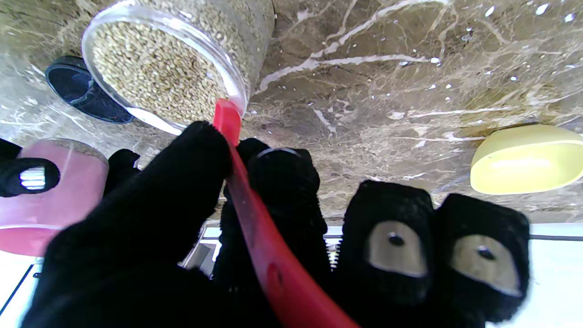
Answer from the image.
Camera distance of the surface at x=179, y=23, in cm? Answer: 11.5 cm or so.
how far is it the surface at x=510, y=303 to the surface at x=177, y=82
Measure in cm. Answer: 16.8 cm
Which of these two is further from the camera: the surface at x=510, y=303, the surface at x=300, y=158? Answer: The surface at x=300, y=158 is further away.
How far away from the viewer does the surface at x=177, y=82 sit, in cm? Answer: Approximately 14.8 cm.
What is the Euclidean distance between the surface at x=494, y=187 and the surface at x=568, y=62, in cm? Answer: I get 14.1 cm.
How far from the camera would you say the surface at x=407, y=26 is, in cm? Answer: Looks like 17.8 cm.
